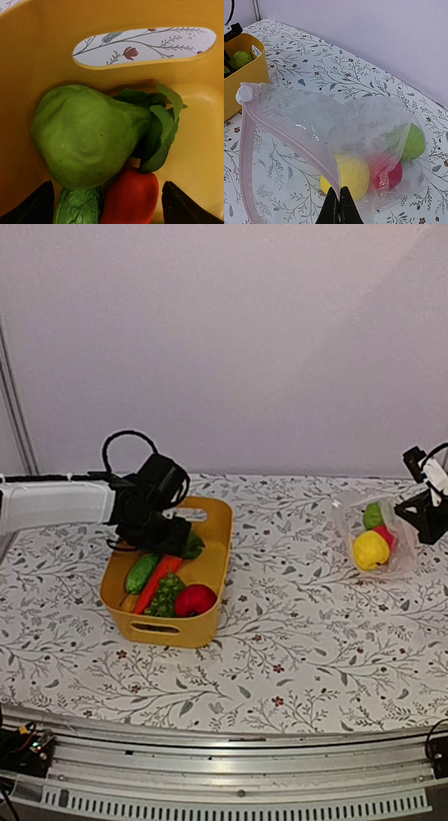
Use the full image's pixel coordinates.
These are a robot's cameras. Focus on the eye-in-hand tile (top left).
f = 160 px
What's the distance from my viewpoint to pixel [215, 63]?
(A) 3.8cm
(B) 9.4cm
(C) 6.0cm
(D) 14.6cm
(B) 9.4cm
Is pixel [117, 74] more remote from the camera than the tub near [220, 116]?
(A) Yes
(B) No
(B) No
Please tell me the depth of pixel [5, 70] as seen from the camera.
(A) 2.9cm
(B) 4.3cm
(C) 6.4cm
(C) 6.4cm
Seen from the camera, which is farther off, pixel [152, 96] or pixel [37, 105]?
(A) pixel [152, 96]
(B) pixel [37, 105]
(A) pixel [152, 96]
